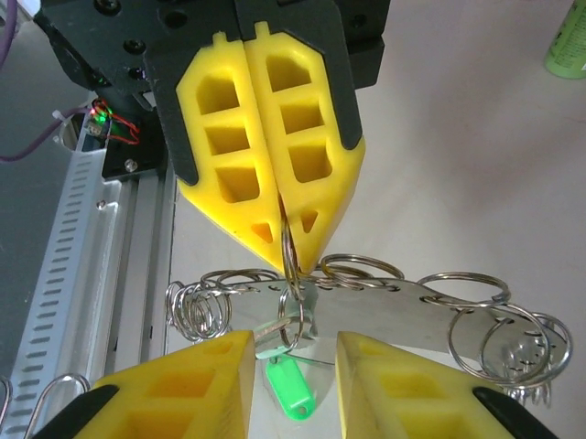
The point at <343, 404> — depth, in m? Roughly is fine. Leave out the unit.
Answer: 0.08
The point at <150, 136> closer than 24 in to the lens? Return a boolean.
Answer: true
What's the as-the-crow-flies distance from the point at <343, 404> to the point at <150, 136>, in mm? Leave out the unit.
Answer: 379
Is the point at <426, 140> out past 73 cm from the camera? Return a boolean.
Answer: false
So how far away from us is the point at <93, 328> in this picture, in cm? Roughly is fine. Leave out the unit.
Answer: 30
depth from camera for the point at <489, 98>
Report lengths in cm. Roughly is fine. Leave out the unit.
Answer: 37
